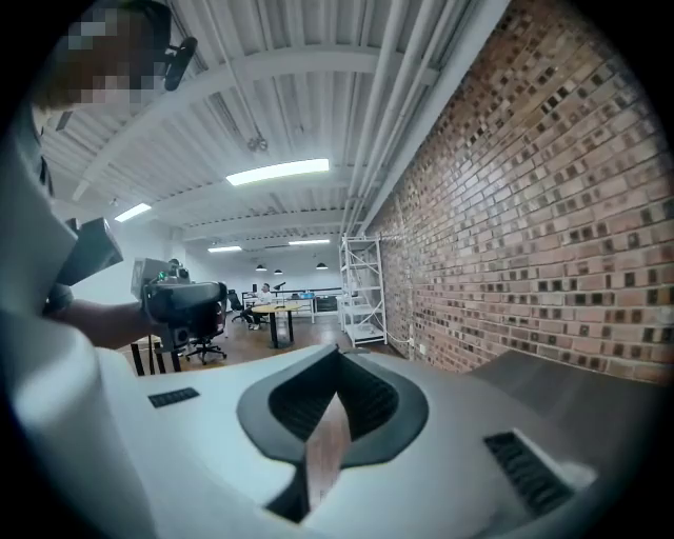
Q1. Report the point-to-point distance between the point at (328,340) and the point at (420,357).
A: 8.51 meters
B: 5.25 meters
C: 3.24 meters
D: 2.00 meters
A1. D

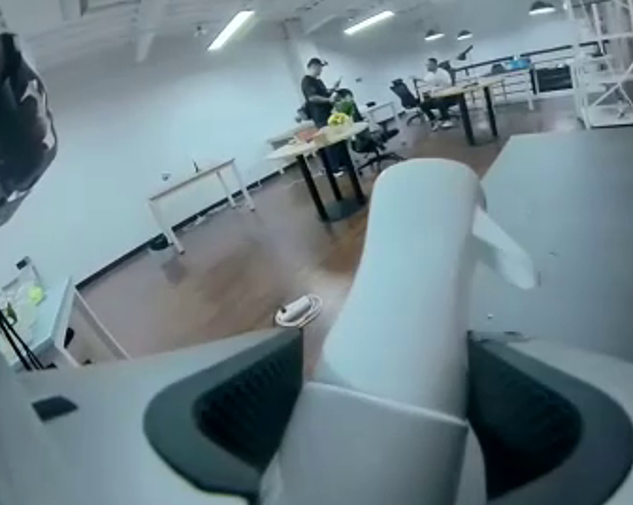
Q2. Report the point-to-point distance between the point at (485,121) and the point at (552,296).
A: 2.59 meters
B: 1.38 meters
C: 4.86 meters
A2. C

